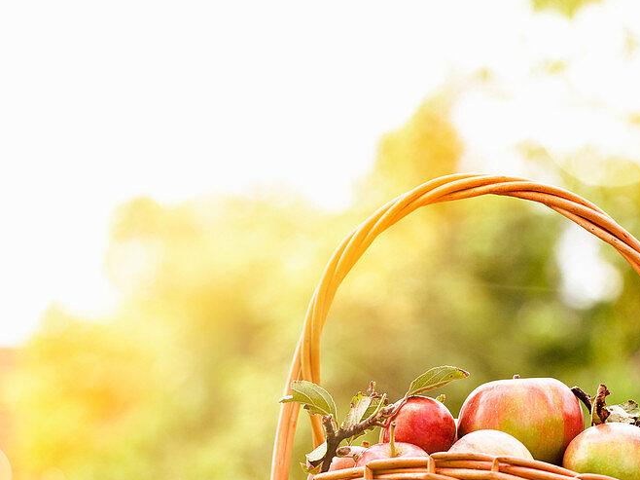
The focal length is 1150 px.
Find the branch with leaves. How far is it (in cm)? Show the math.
Pixel: (359, 411)
Opposite edges: (305, 458), (466, 370)
Size in the image = sqrt((466 - 305)**2 + (458 - 370)**2) = 183 px
Real size ~ 11.9 cm
Depth = focal length * real size / size in the image = 1150 * 11.9 / 183 = 74.8 cm
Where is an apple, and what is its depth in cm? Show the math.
Pixel: (525, 414)
Opposite edges: (464, 403), (583, 424)
Size in the image = sqrt((583 - 464)**2 + (424 - 403)**2) = 121 px
Real size ~ 8.2 cm
Depth = focal length * real size / size in the image = 1150 * 8.2 / 121 = 77.9 cm
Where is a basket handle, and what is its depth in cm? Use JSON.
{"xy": [575, 213], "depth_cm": 75.2}
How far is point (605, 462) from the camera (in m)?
0.735
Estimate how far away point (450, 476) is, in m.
0.662
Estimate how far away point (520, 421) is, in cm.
77.6
